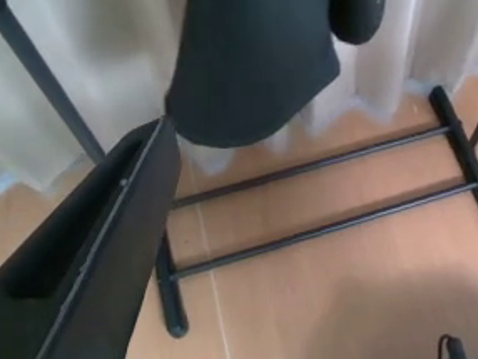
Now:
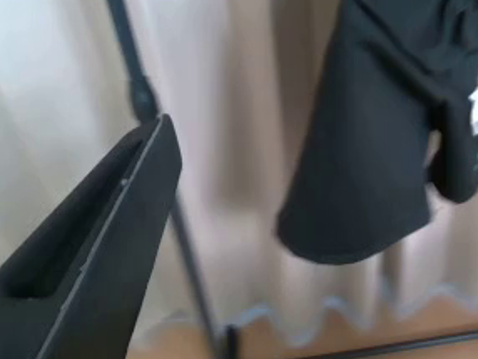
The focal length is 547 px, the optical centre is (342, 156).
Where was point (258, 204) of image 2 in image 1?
[147, 45]
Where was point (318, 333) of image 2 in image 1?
[233, 158]
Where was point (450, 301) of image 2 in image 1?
[362, 113]
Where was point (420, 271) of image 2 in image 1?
[330, 90]
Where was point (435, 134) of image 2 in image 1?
out of view
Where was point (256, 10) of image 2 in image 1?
out of view
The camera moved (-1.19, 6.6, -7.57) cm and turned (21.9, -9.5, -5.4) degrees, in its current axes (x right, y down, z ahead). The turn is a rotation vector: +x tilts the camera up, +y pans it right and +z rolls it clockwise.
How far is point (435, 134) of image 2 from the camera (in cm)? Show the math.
Same point in image 1: out of view, so can't triangulate
Depth ≈ 75.0 cm
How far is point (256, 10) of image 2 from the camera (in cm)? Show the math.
Same point in image 1: out of view, so can't triangulate
Depth ≈ 88.4 cm
